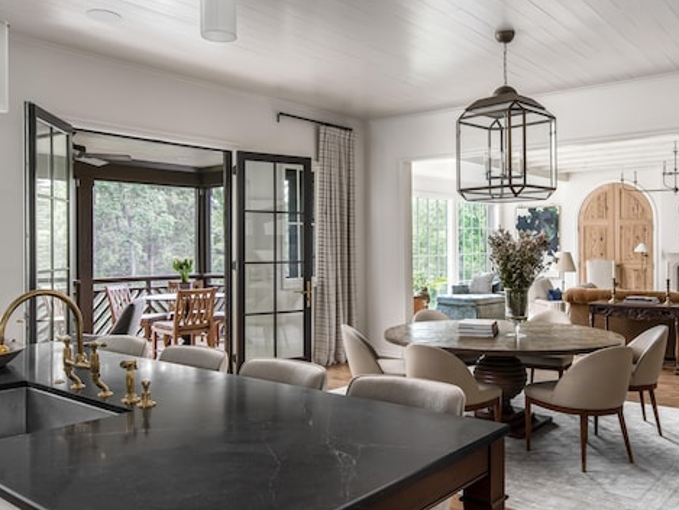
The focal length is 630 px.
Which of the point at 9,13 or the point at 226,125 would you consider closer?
the point at 9,13

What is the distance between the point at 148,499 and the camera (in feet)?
3.88

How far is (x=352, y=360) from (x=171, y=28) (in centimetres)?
242

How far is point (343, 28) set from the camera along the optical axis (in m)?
4.08

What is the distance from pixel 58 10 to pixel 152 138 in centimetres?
141

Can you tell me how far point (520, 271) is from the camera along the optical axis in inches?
161

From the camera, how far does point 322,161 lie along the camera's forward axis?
21.4 ft

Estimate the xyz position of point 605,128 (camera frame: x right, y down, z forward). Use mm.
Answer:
(2337, -1111, 5433)

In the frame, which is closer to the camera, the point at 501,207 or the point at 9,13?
the point at 9,13

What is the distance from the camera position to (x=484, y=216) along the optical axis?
13106 millimetres

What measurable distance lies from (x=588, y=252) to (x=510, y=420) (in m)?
8.72

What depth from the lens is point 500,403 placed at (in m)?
3.85

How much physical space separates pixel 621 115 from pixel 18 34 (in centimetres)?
468

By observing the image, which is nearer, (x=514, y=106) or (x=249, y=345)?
(x=514, y=106)

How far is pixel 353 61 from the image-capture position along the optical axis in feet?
15.8

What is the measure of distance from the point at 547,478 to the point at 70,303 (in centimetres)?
262

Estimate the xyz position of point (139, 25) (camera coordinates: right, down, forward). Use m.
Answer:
(-1.26, -1.45, 4.05)

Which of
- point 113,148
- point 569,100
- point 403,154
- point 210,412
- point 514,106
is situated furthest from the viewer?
point 113,148

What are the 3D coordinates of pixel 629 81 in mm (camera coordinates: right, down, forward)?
(2475, -1479, 5278)

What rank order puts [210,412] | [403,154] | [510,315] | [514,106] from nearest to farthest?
[210,412], [514,106], [510,315], [403,154]

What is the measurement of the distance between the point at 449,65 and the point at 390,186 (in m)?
2.16

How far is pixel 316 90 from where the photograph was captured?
5.77 meters

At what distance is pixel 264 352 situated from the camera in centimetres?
589
